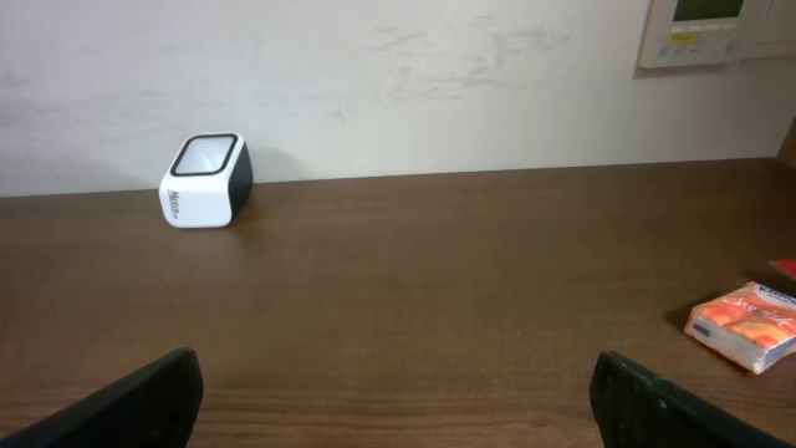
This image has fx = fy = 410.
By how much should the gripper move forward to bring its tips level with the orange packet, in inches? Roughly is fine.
7 inches
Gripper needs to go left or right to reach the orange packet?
Right
